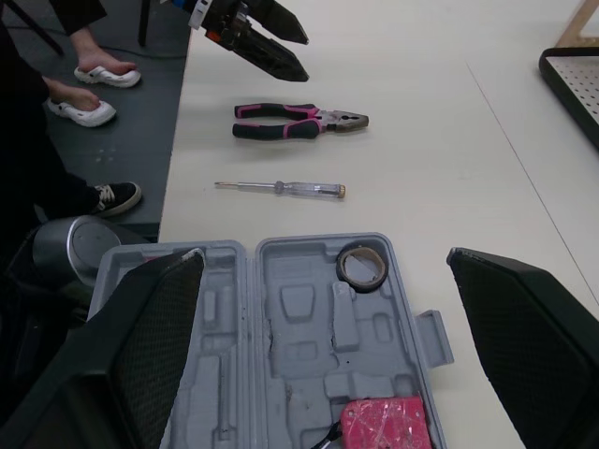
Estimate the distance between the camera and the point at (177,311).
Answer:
Approx. 82 millimeters.
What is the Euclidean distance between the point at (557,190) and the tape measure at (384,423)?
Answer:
Approx. 322 millimeters.
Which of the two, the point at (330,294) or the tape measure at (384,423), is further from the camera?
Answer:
The point at (330,294).
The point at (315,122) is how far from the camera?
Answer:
Approx. 409 millimeters.
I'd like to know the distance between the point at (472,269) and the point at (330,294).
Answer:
Approx. 223 millimeters.
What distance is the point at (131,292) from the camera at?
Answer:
Approx. 69 millimeters.
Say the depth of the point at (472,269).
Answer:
Approx. 91 millimeters.
